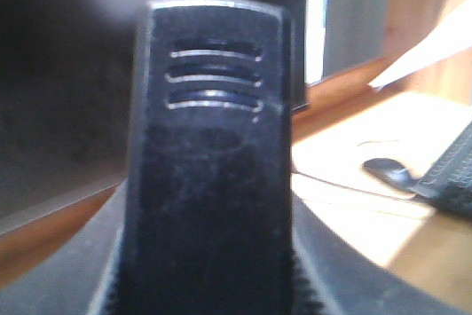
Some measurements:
The object referred to as the black mouse is roughly 90 millimeters long.
